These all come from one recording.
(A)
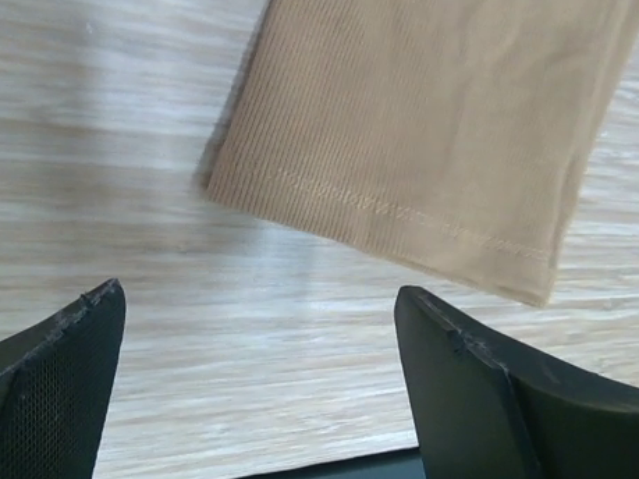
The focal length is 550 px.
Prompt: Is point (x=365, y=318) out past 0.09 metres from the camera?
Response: yes

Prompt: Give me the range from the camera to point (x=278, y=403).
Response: Roughly 0.207 metres.

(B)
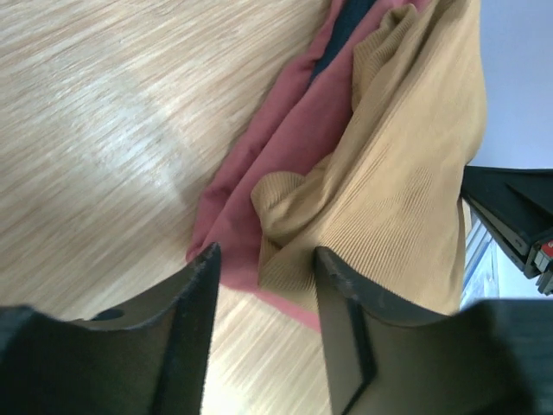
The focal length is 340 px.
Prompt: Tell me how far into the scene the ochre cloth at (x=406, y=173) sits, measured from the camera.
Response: It's roughly 0.163 metres from the lens.

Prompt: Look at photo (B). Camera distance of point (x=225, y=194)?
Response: Roughly 0.167 metres.

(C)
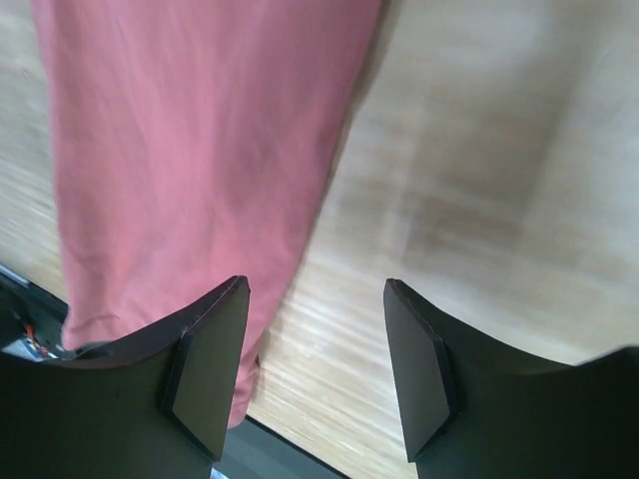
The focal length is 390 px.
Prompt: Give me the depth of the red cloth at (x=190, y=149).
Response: Somewhere near 0.185 metres.

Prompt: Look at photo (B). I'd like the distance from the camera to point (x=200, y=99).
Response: Roughly 0.154 metres from the viewpoint.

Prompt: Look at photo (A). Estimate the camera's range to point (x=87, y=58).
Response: Point (x=87, y=58) sits about 0.149 metres away.

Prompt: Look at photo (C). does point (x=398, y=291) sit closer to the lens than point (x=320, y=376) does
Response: yes

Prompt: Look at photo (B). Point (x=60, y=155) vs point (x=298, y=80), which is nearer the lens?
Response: I'd say point (x=60, y=155).

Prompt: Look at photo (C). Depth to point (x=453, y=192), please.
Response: I'd estimate 0.134 metres.

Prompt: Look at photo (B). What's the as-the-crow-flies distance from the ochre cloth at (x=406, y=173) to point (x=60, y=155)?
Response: ~0.147 metres

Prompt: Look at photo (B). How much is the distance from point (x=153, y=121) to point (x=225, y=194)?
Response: Roughly 0.047 metres in a straight line.

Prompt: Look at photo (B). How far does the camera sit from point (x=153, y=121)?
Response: About 0.142 metres from the camera.

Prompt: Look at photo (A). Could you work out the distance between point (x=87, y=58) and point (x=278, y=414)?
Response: They're about 0.141 metres apart.

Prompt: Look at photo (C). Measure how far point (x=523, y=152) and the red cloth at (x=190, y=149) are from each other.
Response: That's roughly 0.142 metres.

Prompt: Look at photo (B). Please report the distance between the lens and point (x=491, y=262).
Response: Roughly 0.507 metres from the viewpoint.

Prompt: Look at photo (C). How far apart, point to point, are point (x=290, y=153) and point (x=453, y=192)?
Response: It comes to 0.066 metres.

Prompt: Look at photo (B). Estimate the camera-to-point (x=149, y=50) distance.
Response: 0.136 metres or so.

